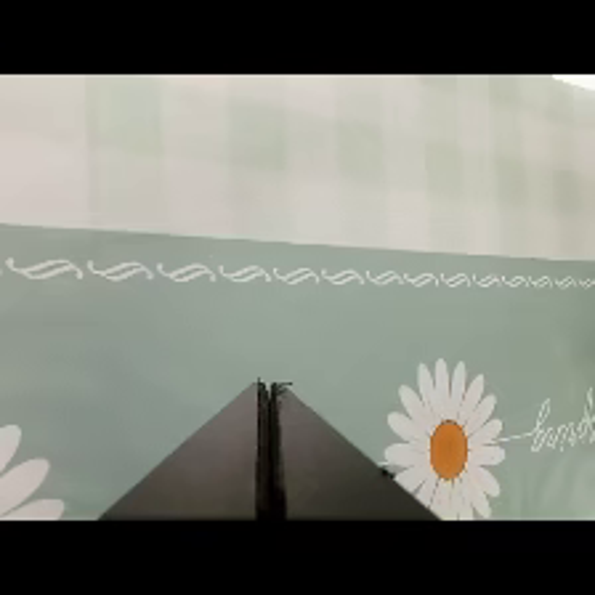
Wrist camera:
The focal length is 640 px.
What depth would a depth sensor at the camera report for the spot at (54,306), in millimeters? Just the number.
285

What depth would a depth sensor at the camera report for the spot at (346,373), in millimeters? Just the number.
380

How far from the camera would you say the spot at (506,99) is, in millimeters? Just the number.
501

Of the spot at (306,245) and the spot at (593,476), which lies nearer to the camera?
spot at (306,245)

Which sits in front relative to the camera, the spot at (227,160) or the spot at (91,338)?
spot at (91,338)

